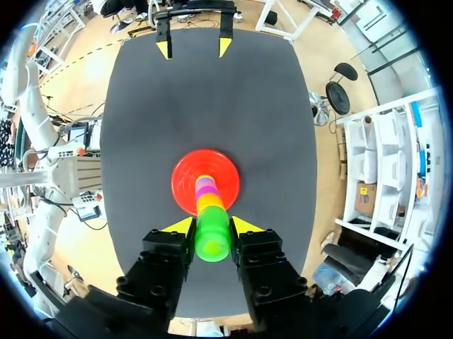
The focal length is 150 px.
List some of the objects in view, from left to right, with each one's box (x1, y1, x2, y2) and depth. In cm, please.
- red plate: [171, 149, 240, 215], 35.7 cm
- cardboard box: [336, 127, 345, 144], 116.5 cm
- cardboard box: [338, 144, 347, 162], 115.1 cm
- cardboard box: [340, 163, 347, 180], 115.0 cm

